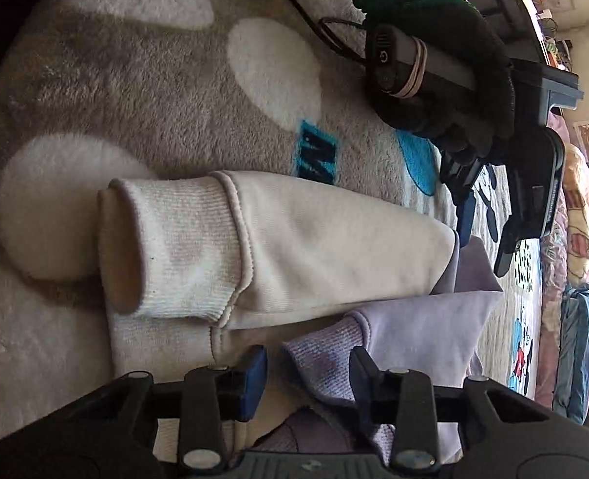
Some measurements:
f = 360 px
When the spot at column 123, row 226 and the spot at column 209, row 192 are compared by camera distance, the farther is the spot at column 209, row 192.
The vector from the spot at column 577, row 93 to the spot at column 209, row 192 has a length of 291 mm.
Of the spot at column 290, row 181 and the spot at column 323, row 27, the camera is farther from the spot at column 323, row 27.
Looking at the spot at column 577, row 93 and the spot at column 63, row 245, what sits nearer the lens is the spot at column 63, row 245.
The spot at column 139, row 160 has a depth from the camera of 134 mm.
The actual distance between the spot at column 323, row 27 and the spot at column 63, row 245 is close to 224 mm.
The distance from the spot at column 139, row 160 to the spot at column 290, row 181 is 67 mm.
